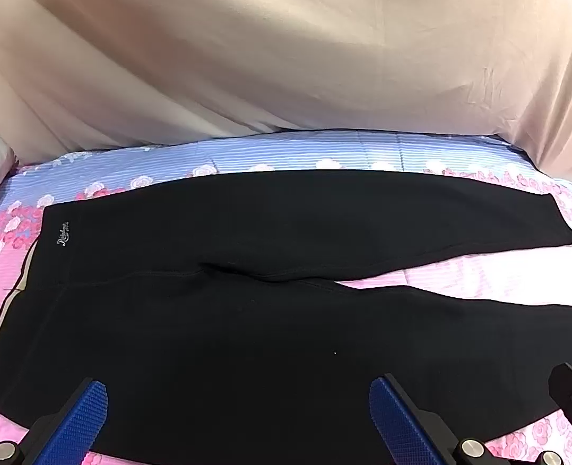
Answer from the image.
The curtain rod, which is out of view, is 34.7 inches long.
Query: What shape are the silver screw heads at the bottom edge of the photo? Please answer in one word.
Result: Round
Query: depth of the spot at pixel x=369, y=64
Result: 38 cm
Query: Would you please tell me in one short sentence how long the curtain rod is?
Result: The curtain rod is 34.7 inches long.
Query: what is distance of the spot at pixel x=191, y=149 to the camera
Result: 55 cm
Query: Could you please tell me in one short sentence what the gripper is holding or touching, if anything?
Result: The gripper doesn't appear to be holding anything.
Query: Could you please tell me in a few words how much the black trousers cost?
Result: I can't tell from the photo.
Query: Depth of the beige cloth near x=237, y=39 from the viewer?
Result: 35 cm
